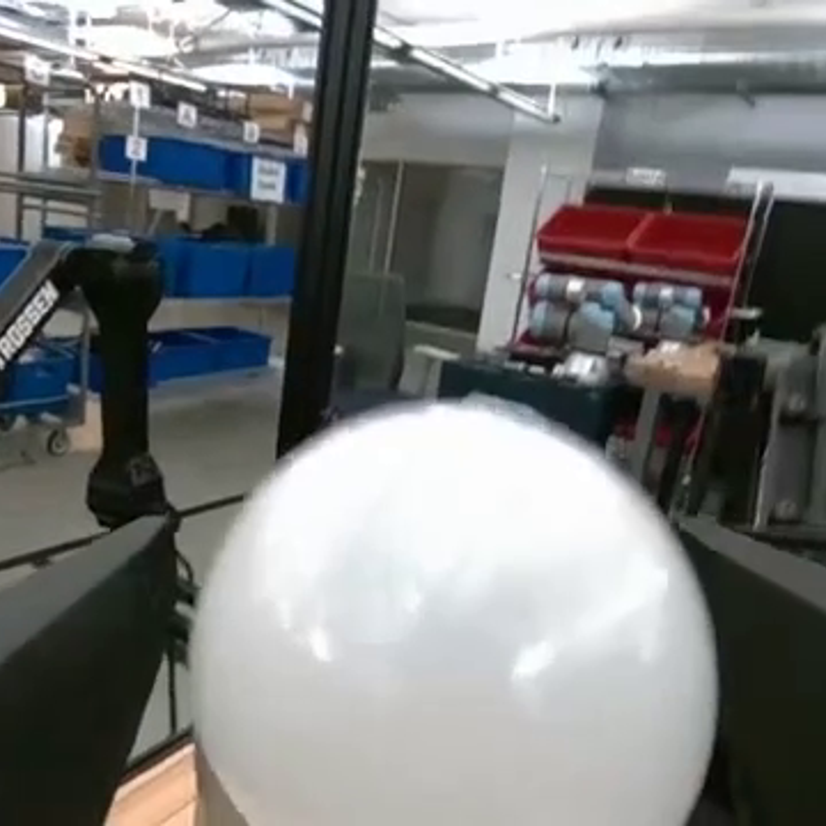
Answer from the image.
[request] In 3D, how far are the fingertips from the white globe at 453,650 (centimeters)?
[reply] 3.5 centimeters
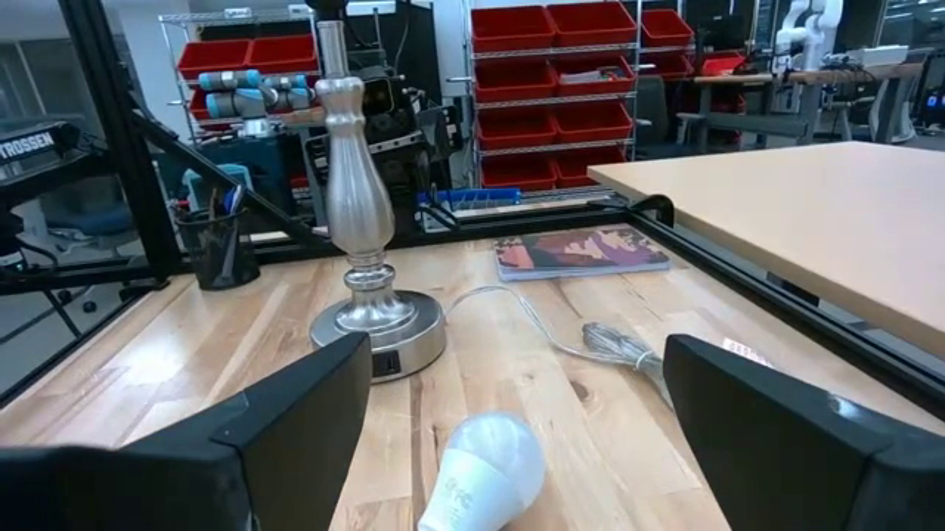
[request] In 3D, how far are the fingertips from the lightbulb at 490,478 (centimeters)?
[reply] 16.2 centimeters
